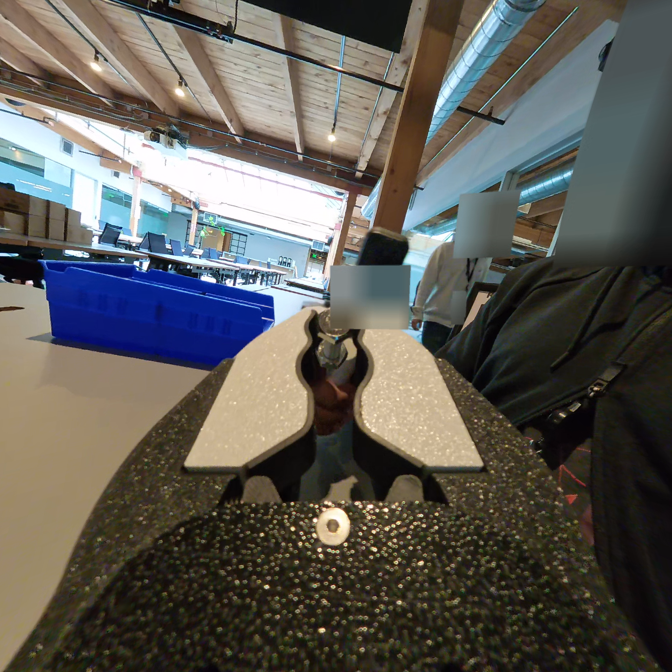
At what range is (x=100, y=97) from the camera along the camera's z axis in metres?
4.67

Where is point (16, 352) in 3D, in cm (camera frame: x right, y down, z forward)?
(-36.7, 1.9, 32.3)

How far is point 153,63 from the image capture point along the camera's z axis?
4.14 m

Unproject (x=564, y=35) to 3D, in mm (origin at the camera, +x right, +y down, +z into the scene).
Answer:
(1885, -2478, 2327)

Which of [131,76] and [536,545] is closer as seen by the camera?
[536,545]

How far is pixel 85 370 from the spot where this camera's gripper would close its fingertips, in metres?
0.34

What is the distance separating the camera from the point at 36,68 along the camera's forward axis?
15.371ft

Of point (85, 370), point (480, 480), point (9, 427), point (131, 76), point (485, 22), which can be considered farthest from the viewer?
point (131, 76)

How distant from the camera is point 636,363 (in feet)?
0.69

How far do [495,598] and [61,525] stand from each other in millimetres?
220

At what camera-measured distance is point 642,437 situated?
0.19 m

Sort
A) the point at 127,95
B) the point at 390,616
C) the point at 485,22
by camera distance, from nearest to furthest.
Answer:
1. the point at 390,616
2. the point at 485,22
3. the point at 127,95

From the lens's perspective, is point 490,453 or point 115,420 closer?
point 490,453

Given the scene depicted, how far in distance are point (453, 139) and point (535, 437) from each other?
4941mm

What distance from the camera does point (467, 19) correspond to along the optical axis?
2.37 m

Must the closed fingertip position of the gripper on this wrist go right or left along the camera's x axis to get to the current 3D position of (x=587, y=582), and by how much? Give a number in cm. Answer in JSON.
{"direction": "right", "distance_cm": 4.2}

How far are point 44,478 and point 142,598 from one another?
0.22m

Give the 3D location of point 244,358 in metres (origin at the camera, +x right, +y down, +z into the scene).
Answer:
(-0.031, 0.008, 0.095)

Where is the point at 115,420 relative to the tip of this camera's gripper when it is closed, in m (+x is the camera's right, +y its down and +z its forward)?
(-0.197, 0.085, 0.108)

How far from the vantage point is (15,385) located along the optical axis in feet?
0.87

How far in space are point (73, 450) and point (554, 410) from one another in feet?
1.23

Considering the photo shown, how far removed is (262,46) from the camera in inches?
109.05

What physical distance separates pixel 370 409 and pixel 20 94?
332.07 inches

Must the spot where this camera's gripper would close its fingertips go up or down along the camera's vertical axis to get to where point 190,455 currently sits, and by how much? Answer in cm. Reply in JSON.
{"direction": "down", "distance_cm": 3.7}

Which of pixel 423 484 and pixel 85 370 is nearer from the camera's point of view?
pixel 423 484

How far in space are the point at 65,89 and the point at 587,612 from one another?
8062mm

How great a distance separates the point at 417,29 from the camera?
7.831ft
